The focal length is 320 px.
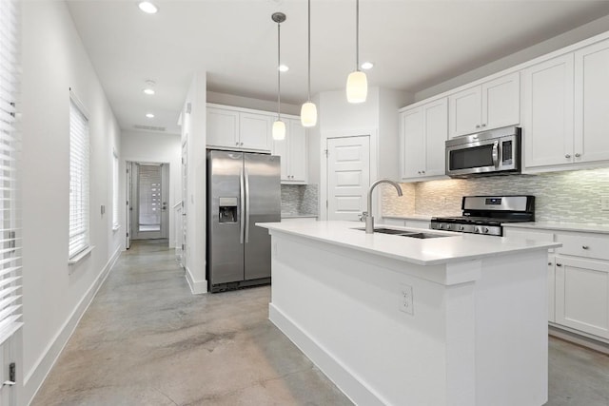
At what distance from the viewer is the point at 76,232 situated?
3090mm

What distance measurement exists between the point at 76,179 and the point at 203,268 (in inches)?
65.9

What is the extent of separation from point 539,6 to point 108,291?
17.5 ft

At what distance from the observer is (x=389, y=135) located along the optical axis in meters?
4.48

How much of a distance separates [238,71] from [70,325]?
3.21m

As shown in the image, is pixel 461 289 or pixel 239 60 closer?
pixel 461 289

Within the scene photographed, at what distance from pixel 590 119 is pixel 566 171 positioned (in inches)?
21.0

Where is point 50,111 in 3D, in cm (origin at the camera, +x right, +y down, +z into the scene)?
(-178, -64, 222)

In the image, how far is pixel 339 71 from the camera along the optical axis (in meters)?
3.95

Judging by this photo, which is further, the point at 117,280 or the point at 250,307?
the point at 117,280

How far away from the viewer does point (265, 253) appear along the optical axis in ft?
13.9

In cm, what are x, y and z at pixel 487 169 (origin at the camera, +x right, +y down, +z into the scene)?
(194, -35, 334)

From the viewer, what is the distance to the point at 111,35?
3.08 m

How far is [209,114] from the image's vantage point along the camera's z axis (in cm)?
430

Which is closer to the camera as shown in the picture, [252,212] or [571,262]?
[571,262]

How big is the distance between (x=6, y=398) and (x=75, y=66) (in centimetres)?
273

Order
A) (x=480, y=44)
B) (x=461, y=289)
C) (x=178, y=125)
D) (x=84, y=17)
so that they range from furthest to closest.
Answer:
(x=178, y=125), (x=480, y=44), (x=84, y=17), (x=461, y=289)

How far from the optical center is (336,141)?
461 centimetres

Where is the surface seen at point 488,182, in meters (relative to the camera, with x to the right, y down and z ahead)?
(2.17, -0.25, 3.72)

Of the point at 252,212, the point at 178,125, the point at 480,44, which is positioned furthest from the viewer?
the point at 178,125

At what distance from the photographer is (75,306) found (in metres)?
2.87

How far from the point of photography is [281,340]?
8.36 feet

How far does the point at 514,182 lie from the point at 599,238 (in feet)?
4.13
